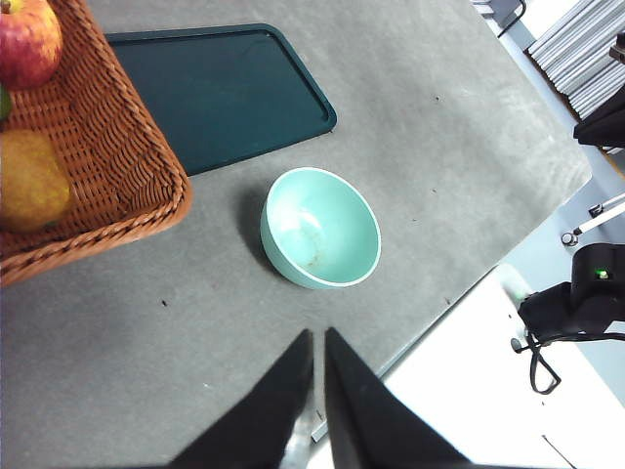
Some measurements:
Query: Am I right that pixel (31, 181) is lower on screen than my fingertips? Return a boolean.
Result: false
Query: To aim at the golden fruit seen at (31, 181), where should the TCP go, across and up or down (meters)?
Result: left 0.188 metres; up 0.002 metres
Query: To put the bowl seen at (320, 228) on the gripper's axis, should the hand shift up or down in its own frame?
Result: down
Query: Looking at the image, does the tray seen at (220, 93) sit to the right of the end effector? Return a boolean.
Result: false
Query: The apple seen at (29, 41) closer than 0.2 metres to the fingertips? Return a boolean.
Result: false
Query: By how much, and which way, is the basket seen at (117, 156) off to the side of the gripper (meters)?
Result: left 0.163 metres
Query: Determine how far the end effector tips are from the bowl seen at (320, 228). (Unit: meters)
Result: 0.351 metres
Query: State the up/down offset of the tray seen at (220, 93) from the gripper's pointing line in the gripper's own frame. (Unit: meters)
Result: up 0.046 metres
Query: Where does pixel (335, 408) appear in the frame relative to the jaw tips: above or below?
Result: below
